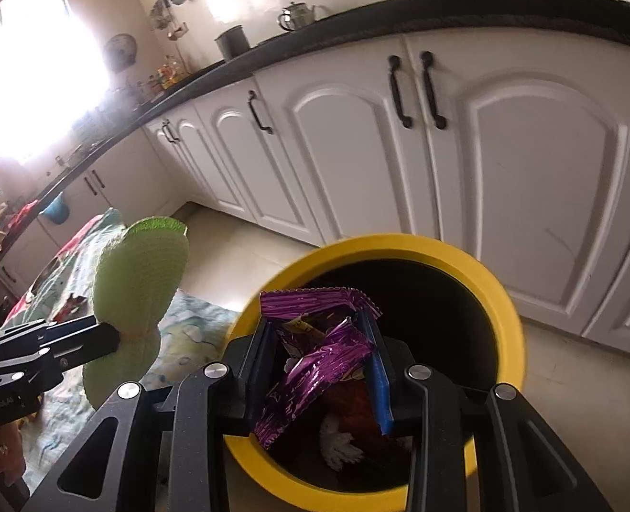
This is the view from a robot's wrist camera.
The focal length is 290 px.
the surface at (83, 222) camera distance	1.287 meters
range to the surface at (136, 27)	1.414 meters
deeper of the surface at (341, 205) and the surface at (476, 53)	The surface at (341, 205)
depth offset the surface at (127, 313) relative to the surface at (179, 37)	-1.308 meters
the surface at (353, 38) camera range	0.372 meters
